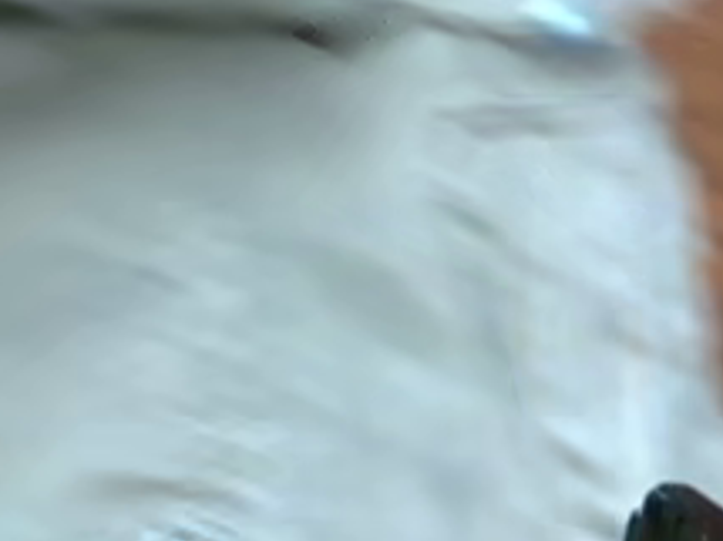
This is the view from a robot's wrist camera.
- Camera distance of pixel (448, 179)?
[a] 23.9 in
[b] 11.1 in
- b
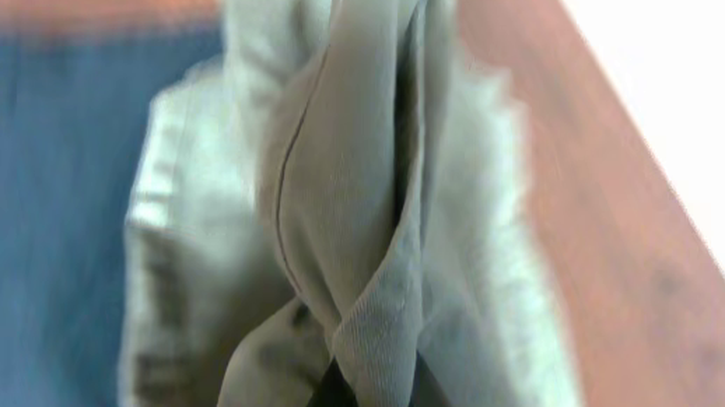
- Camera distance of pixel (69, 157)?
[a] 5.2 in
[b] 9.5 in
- b
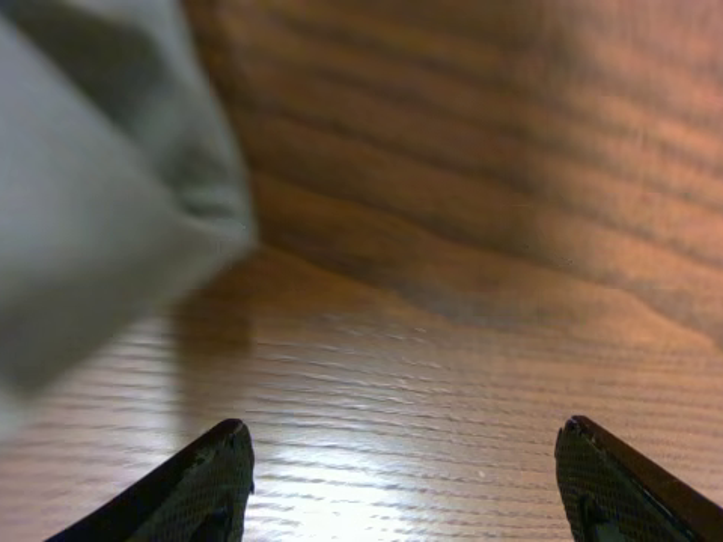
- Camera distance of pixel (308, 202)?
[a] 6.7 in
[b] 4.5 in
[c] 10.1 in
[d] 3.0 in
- b
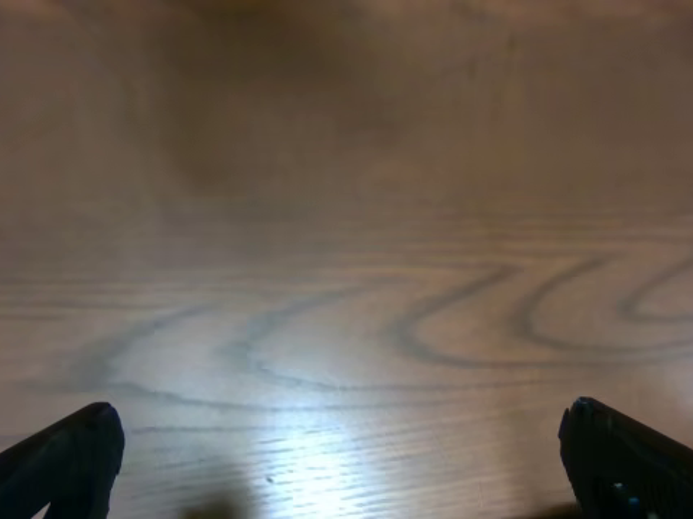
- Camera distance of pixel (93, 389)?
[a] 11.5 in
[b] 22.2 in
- a
